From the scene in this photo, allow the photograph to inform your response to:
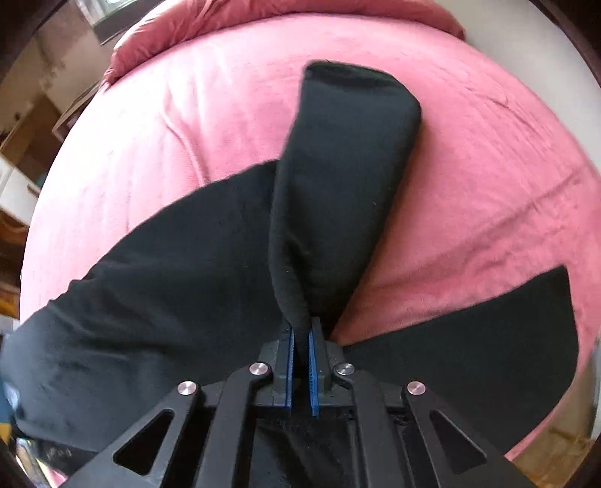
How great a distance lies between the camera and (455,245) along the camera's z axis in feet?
0.47

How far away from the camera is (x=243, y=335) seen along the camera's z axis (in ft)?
0.43

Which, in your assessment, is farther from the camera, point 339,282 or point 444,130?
point 444,130

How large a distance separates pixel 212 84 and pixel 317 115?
211 millimetres

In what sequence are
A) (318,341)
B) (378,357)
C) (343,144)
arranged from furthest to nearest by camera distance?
1. (343,144)
2. (378,357)
3. (318,341)

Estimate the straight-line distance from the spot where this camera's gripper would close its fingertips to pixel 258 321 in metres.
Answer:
0.03

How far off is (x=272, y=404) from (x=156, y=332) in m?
0.11

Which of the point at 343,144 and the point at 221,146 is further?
the point at 221,146

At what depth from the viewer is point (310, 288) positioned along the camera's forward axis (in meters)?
0.13

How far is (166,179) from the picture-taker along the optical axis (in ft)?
0.60

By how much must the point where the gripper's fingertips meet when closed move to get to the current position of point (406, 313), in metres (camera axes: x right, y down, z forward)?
(0.067, -0.003, 0.003)

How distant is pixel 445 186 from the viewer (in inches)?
6.31

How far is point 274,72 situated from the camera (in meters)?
0.24

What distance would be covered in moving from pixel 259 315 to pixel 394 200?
125 mm

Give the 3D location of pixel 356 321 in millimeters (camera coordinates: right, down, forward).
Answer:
(34, 36, 132)

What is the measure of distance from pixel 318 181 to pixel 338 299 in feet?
0.25

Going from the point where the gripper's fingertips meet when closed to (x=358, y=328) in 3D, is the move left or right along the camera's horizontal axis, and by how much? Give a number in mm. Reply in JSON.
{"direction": "right", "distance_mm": 35}

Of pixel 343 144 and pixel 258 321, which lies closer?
pixel 258 321

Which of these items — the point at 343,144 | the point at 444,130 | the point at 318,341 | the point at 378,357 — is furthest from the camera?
the point at 444,130

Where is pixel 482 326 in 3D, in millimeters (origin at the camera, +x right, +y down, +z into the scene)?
(128, 45, 119)

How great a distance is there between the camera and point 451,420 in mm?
45

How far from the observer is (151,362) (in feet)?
0.42

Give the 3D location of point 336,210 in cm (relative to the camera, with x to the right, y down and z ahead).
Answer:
(2.3, -3.1, 13.9)

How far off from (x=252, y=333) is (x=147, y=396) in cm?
10.0

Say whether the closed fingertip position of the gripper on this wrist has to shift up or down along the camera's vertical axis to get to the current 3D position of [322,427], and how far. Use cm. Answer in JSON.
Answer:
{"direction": "down", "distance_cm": 5.9}

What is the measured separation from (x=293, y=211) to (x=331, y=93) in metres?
0.15

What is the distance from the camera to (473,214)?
0.15m
